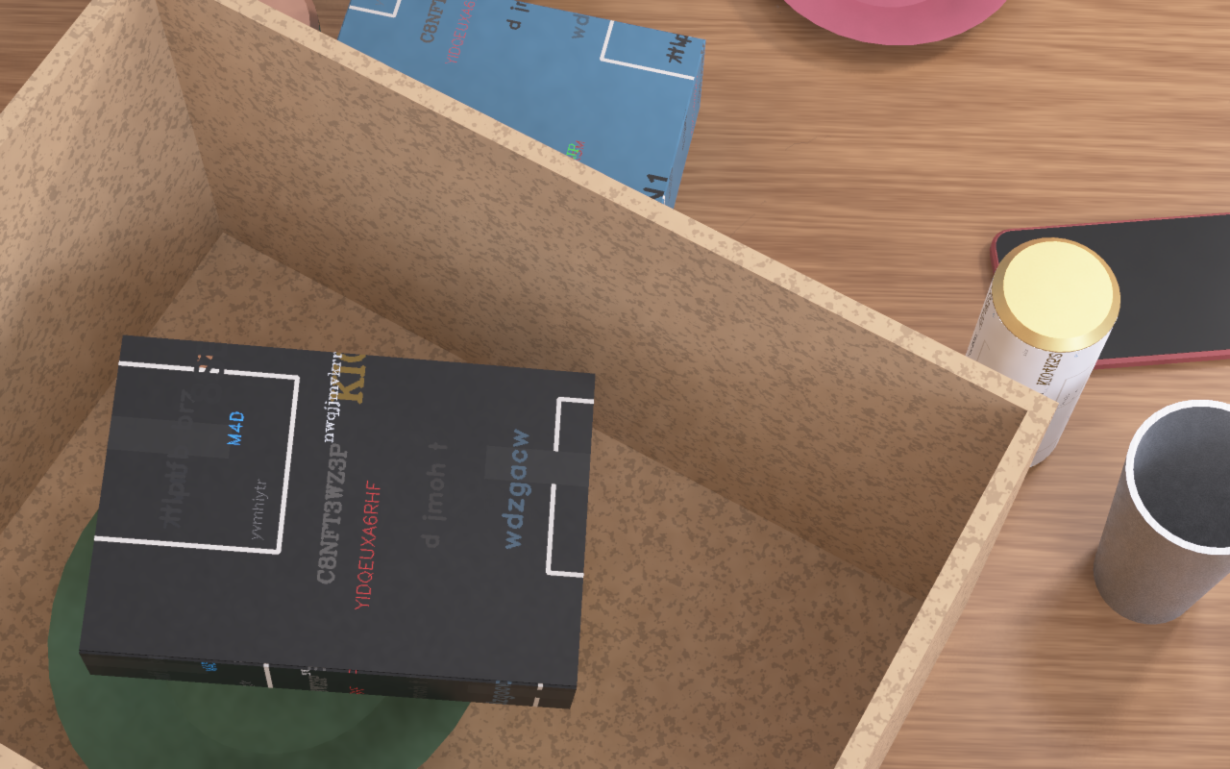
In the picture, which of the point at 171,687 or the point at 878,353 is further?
the point at 171,687

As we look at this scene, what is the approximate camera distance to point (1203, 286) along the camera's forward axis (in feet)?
3.543

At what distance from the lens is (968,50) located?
114.4 cm

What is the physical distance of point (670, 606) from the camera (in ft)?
3.327

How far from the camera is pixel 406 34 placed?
1071 millimetres

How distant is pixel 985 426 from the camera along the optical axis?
2.773ft

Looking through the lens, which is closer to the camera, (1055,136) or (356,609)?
(356,609)

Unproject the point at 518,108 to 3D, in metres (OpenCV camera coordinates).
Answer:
(-0.045, -0.128, 1.055)

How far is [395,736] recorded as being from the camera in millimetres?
903

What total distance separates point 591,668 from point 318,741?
0.139 m

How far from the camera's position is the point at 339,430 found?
87.8 centimetres

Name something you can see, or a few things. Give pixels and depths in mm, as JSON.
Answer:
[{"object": "can", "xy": [1047, 323], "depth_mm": 929}]

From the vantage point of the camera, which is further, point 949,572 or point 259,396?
point 259,396

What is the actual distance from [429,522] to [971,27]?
42.7 centimetres

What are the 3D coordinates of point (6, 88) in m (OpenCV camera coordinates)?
(-0.301, -0.146, 1.126)

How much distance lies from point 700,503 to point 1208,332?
255 mm

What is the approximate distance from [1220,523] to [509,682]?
0.338 m

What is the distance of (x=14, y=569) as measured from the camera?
3.336 ft
